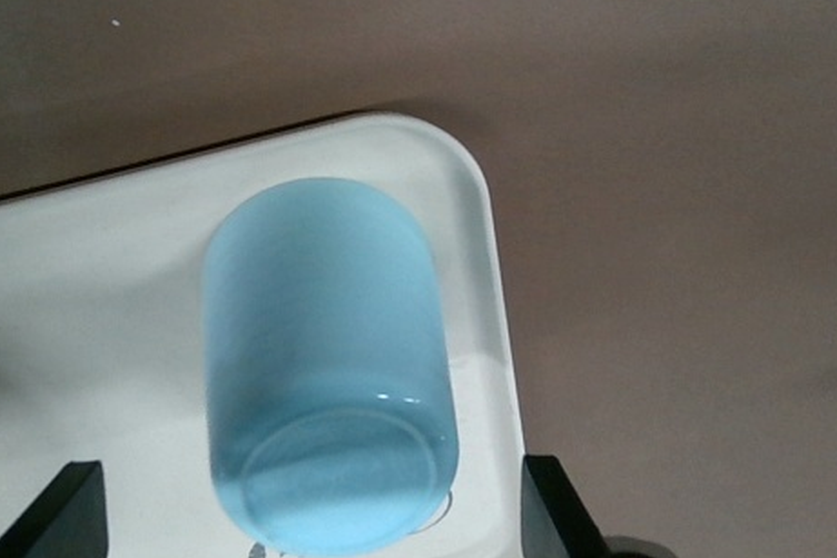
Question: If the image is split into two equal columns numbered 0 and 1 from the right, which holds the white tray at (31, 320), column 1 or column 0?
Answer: column 1

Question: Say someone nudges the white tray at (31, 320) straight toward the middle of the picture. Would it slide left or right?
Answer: right

